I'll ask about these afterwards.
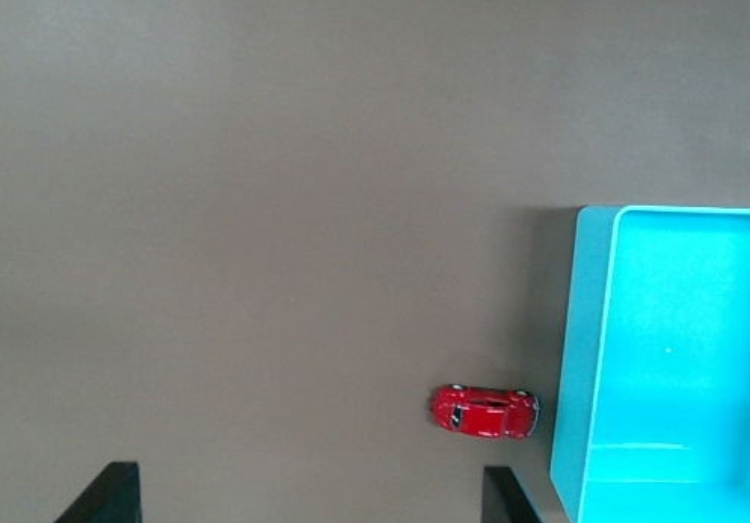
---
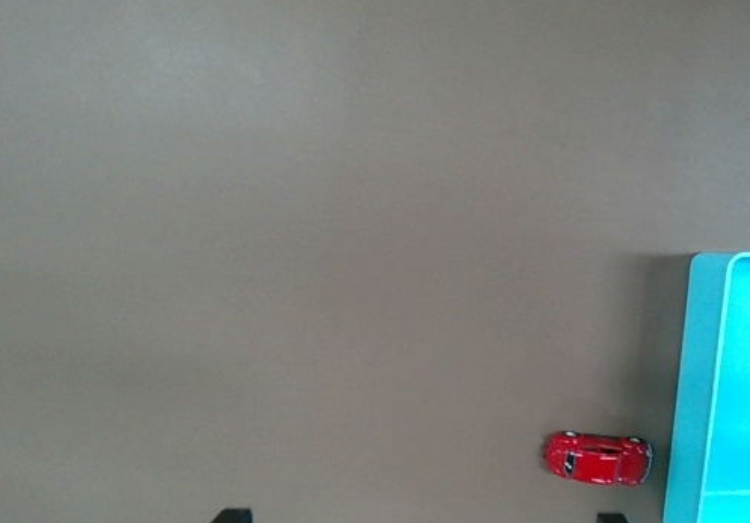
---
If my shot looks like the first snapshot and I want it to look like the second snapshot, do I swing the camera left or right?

Left.

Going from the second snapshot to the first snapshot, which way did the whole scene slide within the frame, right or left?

Left.

